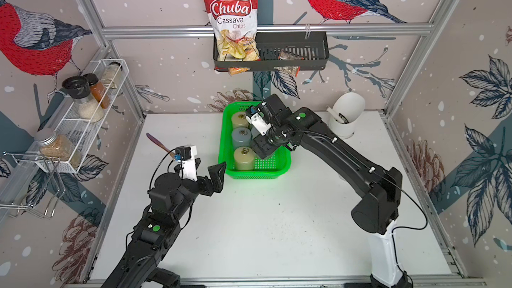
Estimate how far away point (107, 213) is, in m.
0.969
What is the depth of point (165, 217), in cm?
57.9
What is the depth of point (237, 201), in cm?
94.5
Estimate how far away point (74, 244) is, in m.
0.816
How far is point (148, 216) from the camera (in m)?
0.594
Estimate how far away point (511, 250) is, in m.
0.690
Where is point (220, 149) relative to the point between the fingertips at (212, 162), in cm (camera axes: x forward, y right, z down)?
21.8, -0.3, -2.2
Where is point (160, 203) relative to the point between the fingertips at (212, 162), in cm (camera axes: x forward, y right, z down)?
-21.2, -7.9, 6.4
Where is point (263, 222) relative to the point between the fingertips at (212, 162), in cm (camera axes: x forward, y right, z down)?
13.5, 15.3, 22.4
